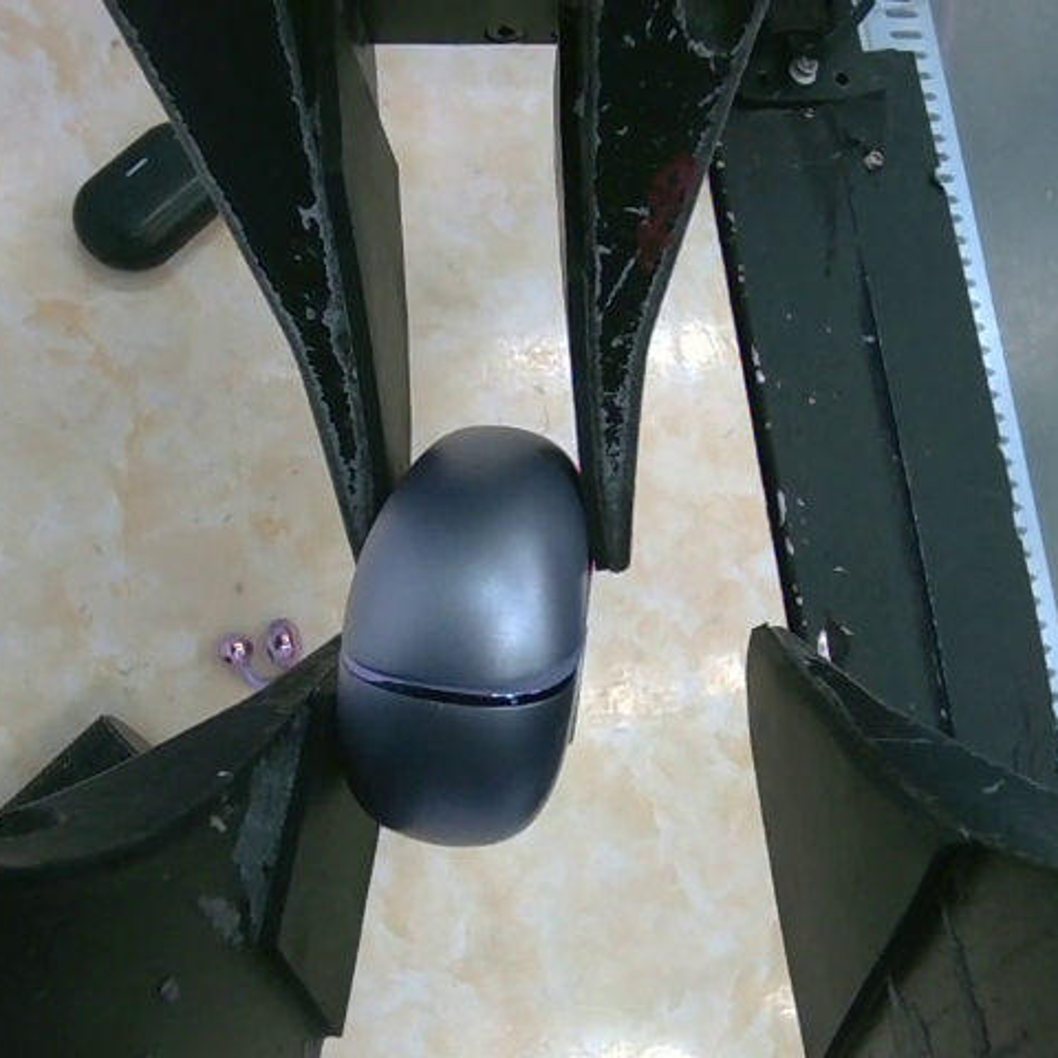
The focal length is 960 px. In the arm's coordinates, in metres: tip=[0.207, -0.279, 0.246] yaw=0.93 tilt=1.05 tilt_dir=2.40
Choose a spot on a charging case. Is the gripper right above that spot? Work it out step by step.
Charging case: pixel (463, 629)
Going straight down, the gripper lands at: (459, 680)
Offset right in the picture ≈ -0.020 m
Offset up in the picture ≈ 0.000 m
Picture right, in the arm's axes = (cos(yaw), sin(yaw)) = (cos(0.93), sin(0.93)) = (0.598, 0.802)
Picture up, in the arm's axes = (-sin(yaw), cos(yaw)) = (-0.802, 0.598)
Move = offset right × picture right + offset up × picture up = -0.020 × (0.598, 0.802) + 0.000 × (-0.802, 0.598) = (-0.012, -0.016) m
Goal = tip + move = (0.207, -0.279) + (-0.012, -0.016) = (0.195, -0.295) m
Distance to move = √((-0.012)² + (-0.016)²) = 0.02000 m
Lined up (within 0.02 m)? 0.02000 ≥ 0.02, so no
